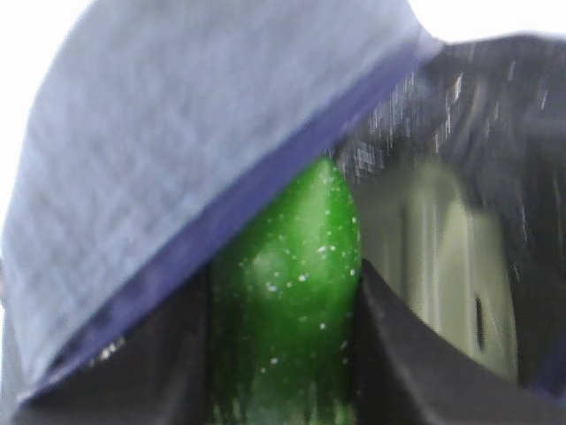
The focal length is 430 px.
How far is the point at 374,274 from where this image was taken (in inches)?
4.25

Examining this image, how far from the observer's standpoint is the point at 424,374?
0.225 ft

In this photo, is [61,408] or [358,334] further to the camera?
[358,334]

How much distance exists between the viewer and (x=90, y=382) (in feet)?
0.22

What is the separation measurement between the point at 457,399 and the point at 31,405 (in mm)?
59

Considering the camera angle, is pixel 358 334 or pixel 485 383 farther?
pixel 358 334

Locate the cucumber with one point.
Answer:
(287, 293)

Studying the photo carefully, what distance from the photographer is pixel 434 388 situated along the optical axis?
0.210ft

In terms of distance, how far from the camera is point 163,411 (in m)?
0.06

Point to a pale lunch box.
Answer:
[442,275]

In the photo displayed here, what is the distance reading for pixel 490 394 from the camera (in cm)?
6.2

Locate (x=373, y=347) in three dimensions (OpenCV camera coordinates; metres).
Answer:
(0.018, 0.030, 0.088)

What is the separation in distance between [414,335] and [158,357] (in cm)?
4.6

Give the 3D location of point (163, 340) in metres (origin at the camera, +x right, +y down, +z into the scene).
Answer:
(-0.022, 0.026, 0.080)

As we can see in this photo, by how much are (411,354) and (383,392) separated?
0.040ft

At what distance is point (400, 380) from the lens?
0.07m

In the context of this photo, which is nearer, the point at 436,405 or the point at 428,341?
the point at 436,405

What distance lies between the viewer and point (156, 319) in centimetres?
8.7
